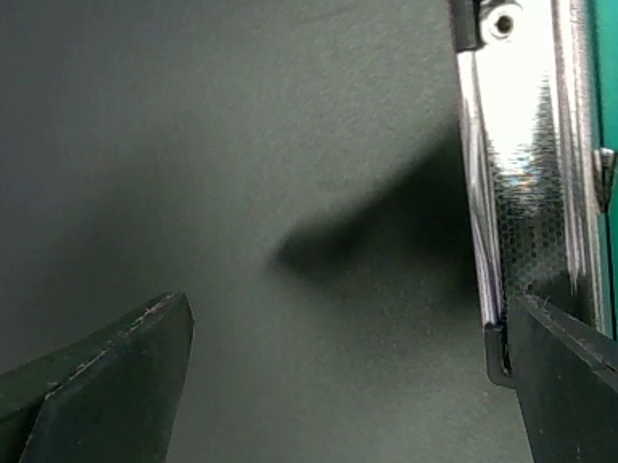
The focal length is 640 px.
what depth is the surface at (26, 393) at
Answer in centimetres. 9.1 centimetres
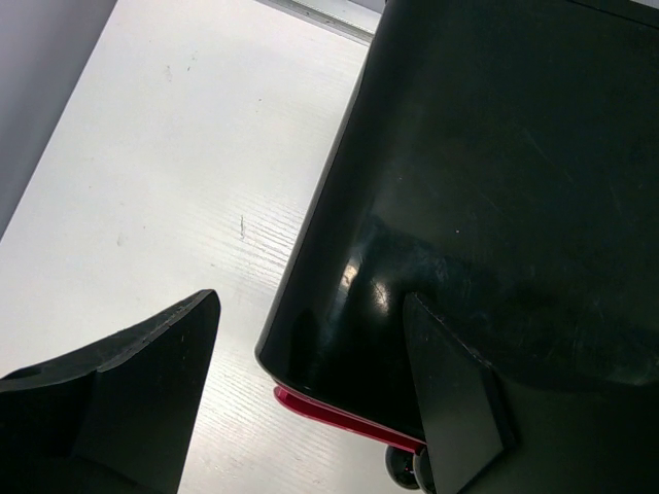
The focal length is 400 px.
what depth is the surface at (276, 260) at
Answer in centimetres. 34.2 centimetres
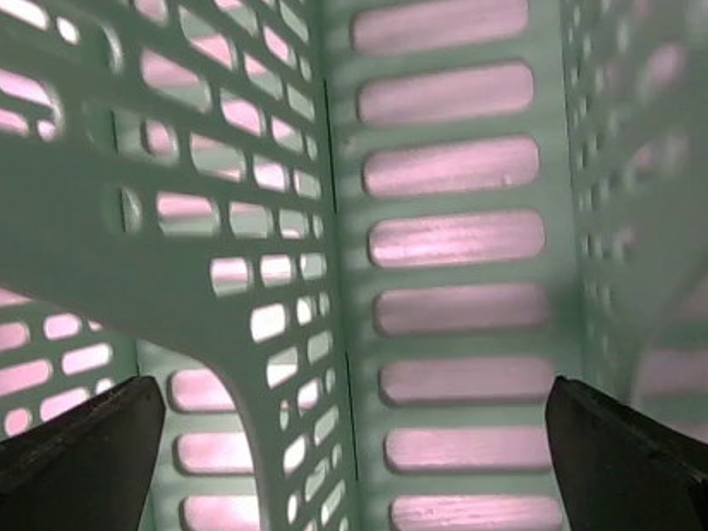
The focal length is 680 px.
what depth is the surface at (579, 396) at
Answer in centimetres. 12.9 centimetres
